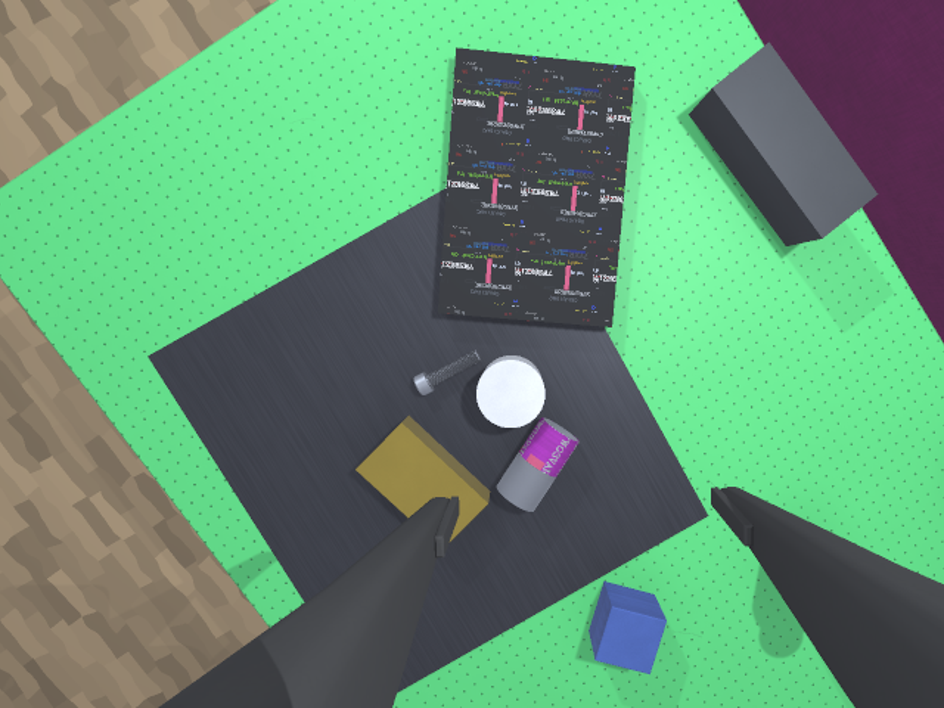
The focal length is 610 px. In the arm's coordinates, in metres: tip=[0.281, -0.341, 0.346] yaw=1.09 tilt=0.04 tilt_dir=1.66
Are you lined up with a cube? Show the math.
Cube: at (627, 627)
Where the gripper would land: (540, 369)
Gap right in the picture ≈ 0.055 m
Gap up in the picture ≈ -0.182 m
Picture right, in the arm's axes = (cos(yaw), sin(yaw)) = (cos(1.09), sin(1.09)) = (0.462, 0.887)
Picture up, in the arm's axes = (-sin(yaw), cos(yaw)) = (-0.887, 0.462)
Move = gap right * picture right + gap up * picture up = 0.055 * (0.462, 0.887) + (-0.182) * (-0.887, 0.462) = (0.187, -0.035) m
New position = tip + move = (0.281, -0.341) + (0.187, -0.035) = (0.468, -0.376) m
Distance to move = sqrt(0.187^2 + (-0.035)^2) = 0.190 m
Lined up (within 0.02 m)? 0.190 >= 0.02, so no
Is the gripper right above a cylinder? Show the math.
Cylinder: at (511, 391)
Where the gripper would land: (540, 369)
Gap right in the picture ≈ -0.022 m
Gap up in the picture ≈ -0.009 m
Picture right, in the arm's axes = (cos(yaw), sin(yaw)) = (cos(1.09), sin(1.09)) = (0.462, 0.887)
Picture up, in the arm's axes = (-sin(yaw), cos(yaw)) = (-0.887, 0.462)
Move = gap right * picture right + gap up * picture up = -0.022 * (0.462, 0.887) + (-0.009) * (-0.887, 0.462) = (-0.002, -0.024) m
New position = tip + move = (0.281, -0.341) + (-0.002, -0.024) = (0.279, -0.365) m
Distance to move = sqrt((-0.002)^2 + (-0.024)^2) = 0.024 m
Lined up (within 0.02 m)? 0.024 >= 0.02, so no
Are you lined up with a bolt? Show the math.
Bolt: at (446, 372)
Where the gripper would land: (540, 369)
Gap right in the picture ≈ -0.069 m
Gap up in the picture ≈ 0.002 m
Picture right, in the arm's axes = (cos(yaw), sin(yaw)) = (cos(1.09), sin(1.09)) = (0.462, 0.887)
Picture up, in the arm's axes = (-sin(yaw), cos(yaw)) = (-0.887, 0.462)
Move = gap right * picture right + gap up * picture up = -0.069 * (0.462, 0.887) + 0.002 * (-0.887, 0.462) = (-0.034, -0.060) m
New position = tip + move = (0.281, -0.341) + (-0.034, -0.060) = (0.247, -0.401) m
Distance to move = sqrt((-0.034)^2 + (-0.060)^2) = 0.069 m
Lined up (within 0.02 m)? 0.069 >= 0.02, so no
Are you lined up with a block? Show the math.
Block: at (422, 474)
Where the gripper would land: (540, 369)
Gap right in the picture ≈ -0.087 m
Gap up in the picture ≈ -0.068 m
Picture right, in the arm's axes = (cos(yaw), sin(yaw)) = (cos(1.09), sin(1.09)) = (0.462, 0.887)
Picture up, in the arm's axes = (-sin(yaw), cos(yaw)) = (-0.887, 0.462)
Move = gap right * picture right + gap up * picture up = -0.087 * (0.462, 0.887) + (-0.068) * (-0.887, 0.462) = (0.020, -0.109) m
New position = tip + move = (0.281, -0.341) + (0.020, -0.109) = (0.301, -0.450) m
Distance to move = sqrt(0.020^2 + (-0.109)^2) = 0.111 m
Lined up (within 0.02 m)? 0.111 >= 0.02, so no
